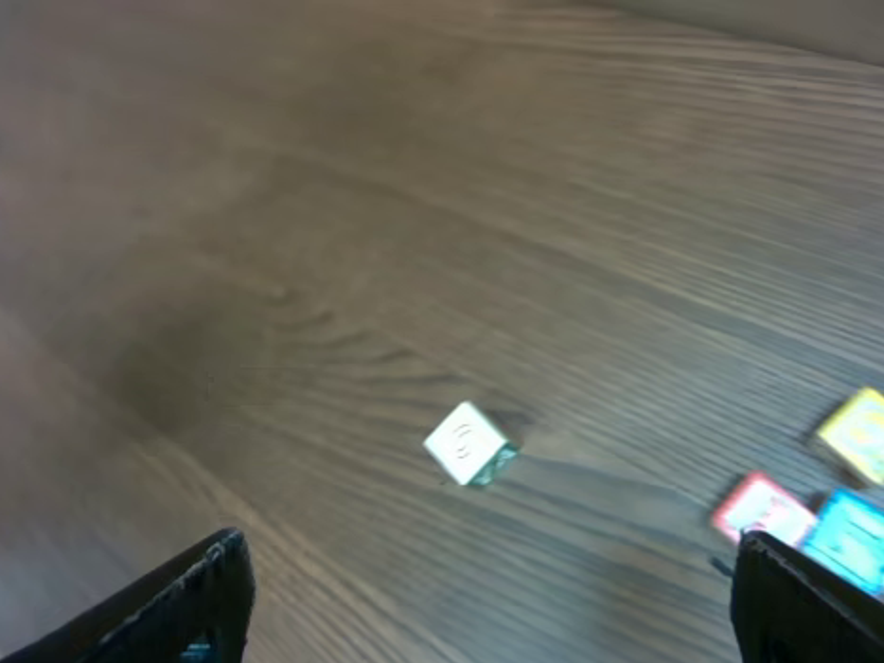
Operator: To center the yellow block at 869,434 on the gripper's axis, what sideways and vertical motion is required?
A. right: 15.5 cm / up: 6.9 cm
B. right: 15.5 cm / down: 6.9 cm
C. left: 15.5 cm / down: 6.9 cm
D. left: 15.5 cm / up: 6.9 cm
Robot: B. right: 15.5 cm / down: 6.9 cm
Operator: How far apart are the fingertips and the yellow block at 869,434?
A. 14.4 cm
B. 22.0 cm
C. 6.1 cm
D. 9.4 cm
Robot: B. 22.0 cm
